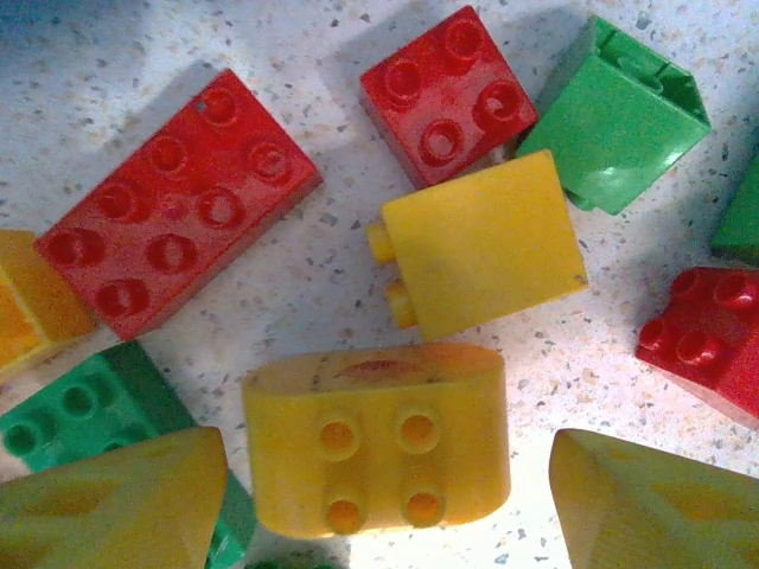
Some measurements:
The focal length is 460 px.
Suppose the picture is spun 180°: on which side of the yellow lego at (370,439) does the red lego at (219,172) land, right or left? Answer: Right.
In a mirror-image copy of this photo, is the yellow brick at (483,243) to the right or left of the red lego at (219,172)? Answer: Left.
